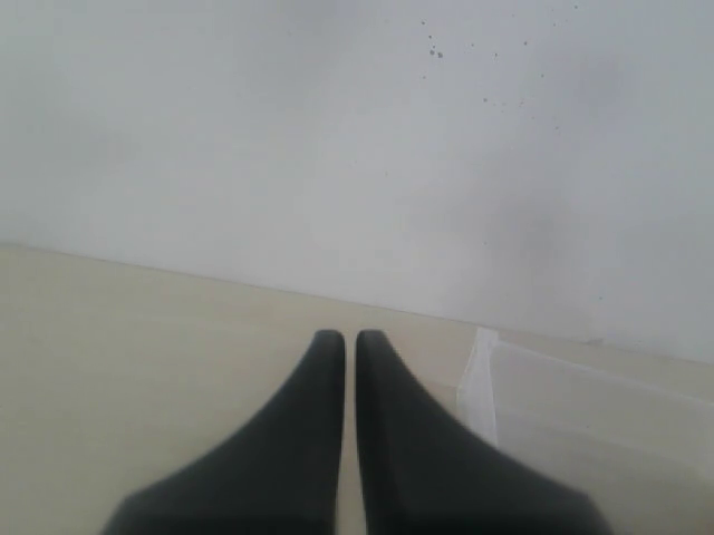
camera to point 438,67 distance pls Approx. 0.48 meters
Point 485,465 — depth? Approx. 0.07 meters
Tell me the distance from the camera to point 416,246. Approx. 0.55 meters
